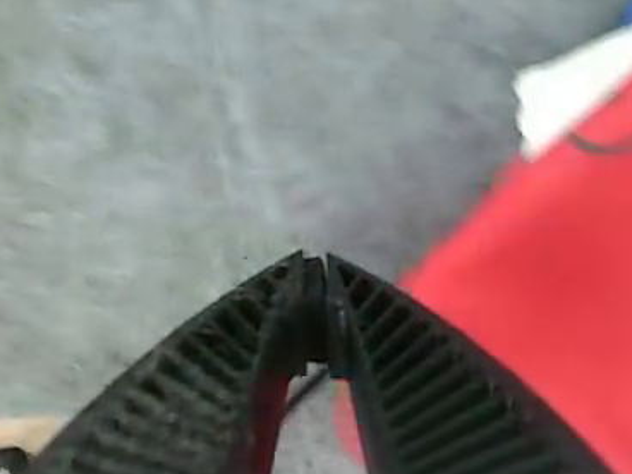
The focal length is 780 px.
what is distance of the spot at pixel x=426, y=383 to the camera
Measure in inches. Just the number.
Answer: 4.1
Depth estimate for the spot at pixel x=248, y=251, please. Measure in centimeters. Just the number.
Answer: 25.1
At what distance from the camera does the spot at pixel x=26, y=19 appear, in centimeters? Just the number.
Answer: 22.2
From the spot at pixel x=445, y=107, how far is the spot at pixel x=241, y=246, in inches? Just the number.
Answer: 3.1
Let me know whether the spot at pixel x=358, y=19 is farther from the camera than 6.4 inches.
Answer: yes
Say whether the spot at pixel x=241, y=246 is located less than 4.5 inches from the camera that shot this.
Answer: no
